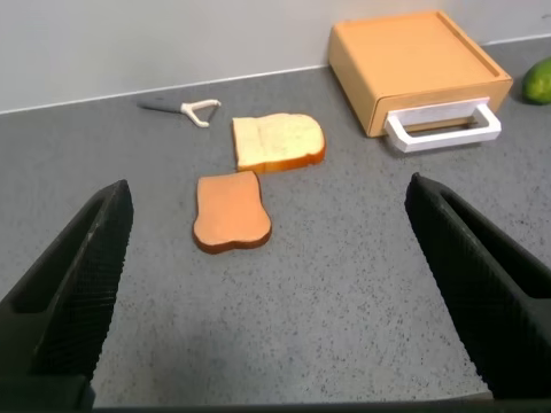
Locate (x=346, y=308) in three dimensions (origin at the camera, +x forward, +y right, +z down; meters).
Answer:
(0.416, 0.076, 0.111)

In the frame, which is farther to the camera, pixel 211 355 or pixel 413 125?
pixel 413 125

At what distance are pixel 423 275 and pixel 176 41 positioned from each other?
20.14 inches

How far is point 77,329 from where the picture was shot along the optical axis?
7.7cm

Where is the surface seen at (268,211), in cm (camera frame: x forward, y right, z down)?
(49.4, -1.1, 0.7)

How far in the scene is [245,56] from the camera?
2.131ft

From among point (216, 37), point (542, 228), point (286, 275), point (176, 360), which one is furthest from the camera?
point (216, 37)

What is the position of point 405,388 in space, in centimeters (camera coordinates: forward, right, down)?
(36.9, 12.4, 17.5)

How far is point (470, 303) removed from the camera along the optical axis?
0.301 feet

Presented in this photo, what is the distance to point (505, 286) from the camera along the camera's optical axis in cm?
8.0

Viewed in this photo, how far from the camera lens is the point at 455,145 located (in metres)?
0.571

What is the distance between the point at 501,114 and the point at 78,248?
682 millimetres

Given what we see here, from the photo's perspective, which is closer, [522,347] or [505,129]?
[522,347]

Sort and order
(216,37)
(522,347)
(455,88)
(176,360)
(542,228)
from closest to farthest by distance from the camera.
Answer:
(522,347) < (176,360) < (542,228) < (455,88) < (216,37)

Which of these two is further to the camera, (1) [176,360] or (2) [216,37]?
(2) [216,37]

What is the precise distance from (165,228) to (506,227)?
0.428 m

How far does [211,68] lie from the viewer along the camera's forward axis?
0.652 m

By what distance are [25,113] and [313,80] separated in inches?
20.33

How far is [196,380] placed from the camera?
1.198 ft

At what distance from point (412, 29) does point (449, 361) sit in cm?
51.7

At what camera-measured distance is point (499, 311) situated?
0.081 m

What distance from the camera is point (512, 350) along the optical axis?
78 mm

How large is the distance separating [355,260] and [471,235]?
14.39 inches
